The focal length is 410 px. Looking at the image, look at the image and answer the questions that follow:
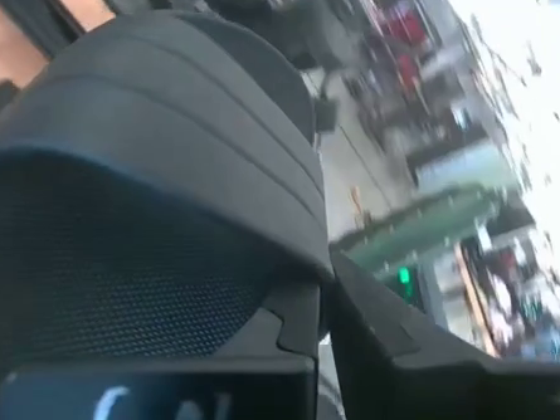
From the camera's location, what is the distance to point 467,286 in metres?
3.519

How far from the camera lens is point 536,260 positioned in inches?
138.53

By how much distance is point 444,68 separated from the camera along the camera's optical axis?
453.0 cm

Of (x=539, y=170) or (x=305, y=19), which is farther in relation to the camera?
(x=539, y=170)

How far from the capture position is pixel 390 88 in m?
4.827

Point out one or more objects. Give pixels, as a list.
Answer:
- dark strap (123, 209)

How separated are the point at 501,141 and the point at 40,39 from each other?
15.458 ft

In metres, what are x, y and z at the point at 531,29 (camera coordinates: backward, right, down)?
(-4.062, 2.496, -1.793)

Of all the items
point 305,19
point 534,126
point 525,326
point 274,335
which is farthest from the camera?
point 534,126

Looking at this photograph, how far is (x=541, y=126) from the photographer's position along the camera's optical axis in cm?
400.2

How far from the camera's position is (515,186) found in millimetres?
4101

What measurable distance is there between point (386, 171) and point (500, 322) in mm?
2218

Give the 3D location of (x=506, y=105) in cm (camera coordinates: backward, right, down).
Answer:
(-428.7, 236.5, -109.9)

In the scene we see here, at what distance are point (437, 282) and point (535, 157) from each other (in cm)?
164.6

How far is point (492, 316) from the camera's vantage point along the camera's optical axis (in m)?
3.451

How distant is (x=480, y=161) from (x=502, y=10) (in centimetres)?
154.2

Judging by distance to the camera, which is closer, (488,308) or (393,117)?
(488,308)

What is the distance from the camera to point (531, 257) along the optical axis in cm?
355.3
